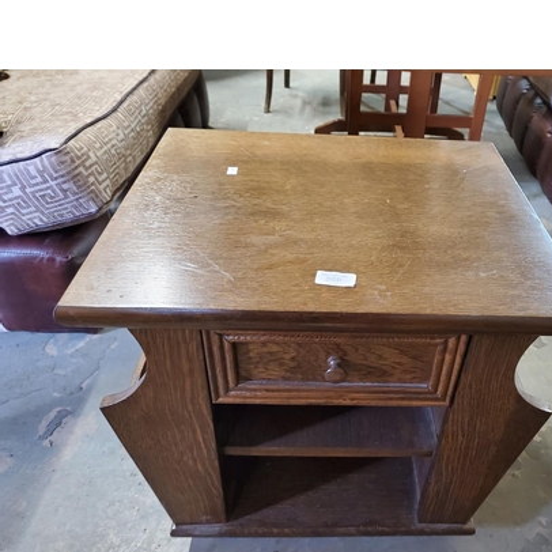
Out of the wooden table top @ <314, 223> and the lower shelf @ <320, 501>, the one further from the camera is the lower shelf.
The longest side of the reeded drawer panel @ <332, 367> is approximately 0.298 meters.
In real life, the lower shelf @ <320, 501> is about 0.465 meters long.
